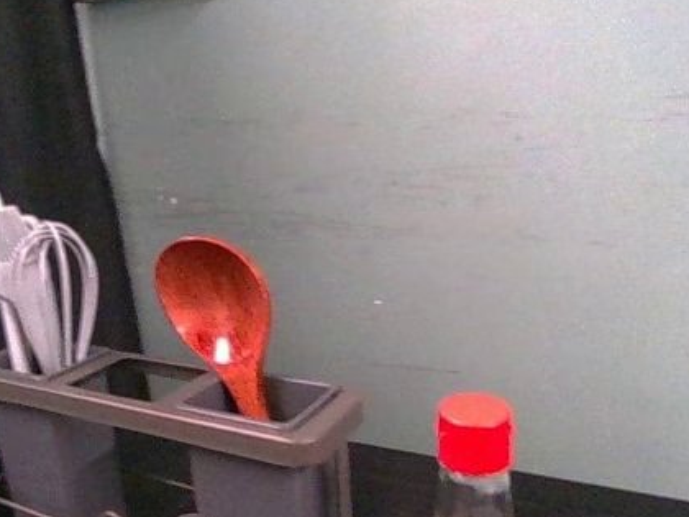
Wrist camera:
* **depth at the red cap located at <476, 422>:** 24.8 cm
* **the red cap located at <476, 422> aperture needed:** 2.9 cm
